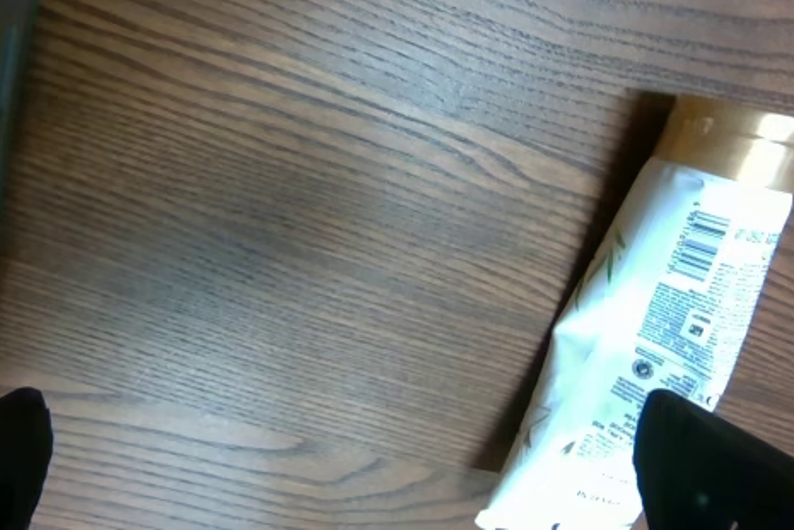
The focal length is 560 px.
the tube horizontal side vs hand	right
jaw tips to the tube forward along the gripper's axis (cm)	12.5
